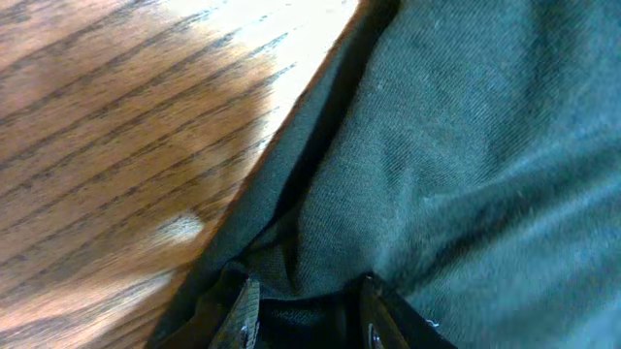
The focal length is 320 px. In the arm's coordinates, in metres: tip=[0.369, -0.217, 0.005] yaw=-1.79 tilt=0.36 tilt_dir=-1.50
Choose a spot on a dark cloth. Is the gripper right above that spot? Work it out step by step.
Dark cloth: at (437, 182)
Where the gripper would land: (308, 286)
Offset right in the picture ≈ 0.042 m
Offset up in the picture ≈ 0.029 m
Picture right, in the arm's axes = (cos(yaw), sin(yaw)) = (cos(-1.79), sin(-1.79)) = (-0.217, -0.976)
Picture up, in the arm's axes = (-sin(yaw), cos(yaw)) = (0.976, -0.217)
Move = offset right × picture right + offset up × picture up = 0.042 × (-0.217, -0.976) + 0.029 × (0.976, -0.217) = (0.019, -0.047) m
New position = tip + move = (0.369, -0.217) + (0.019, -0.047) = (0.388, -0.264) m
Distance to move = √(0.019² + (-0.047)²) = 0.051 m
Lined up (within 0.02 m)? 0.051 ≥ 0.02, so no
